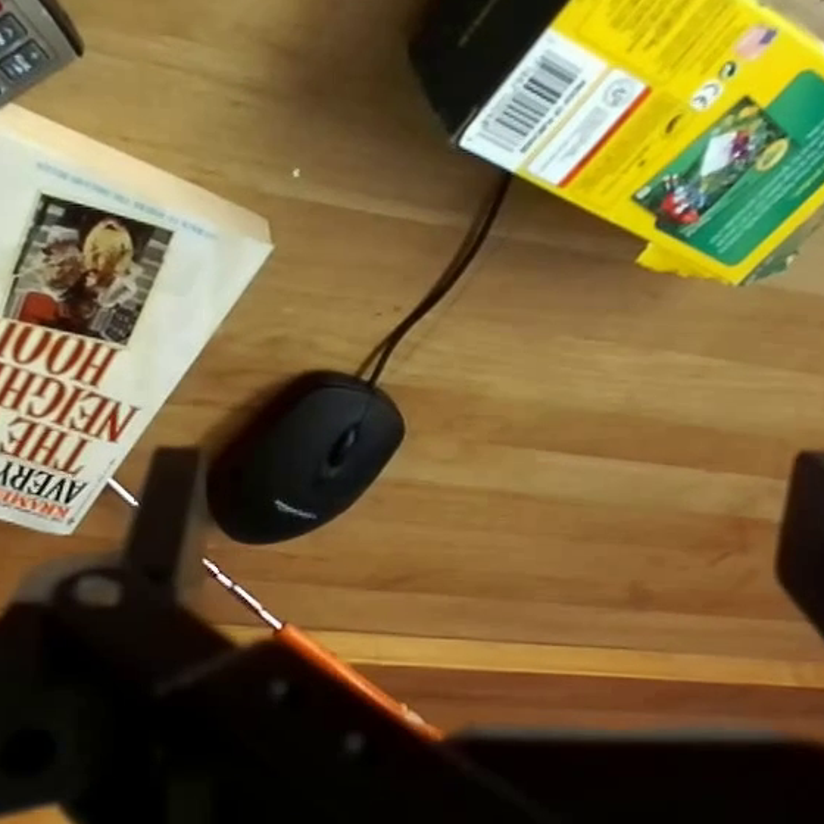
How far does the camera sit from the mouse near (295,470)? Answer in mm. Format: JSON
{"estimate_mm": 454}
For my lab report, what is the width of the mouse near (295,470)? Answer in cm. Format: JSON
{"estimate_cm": 5.9}
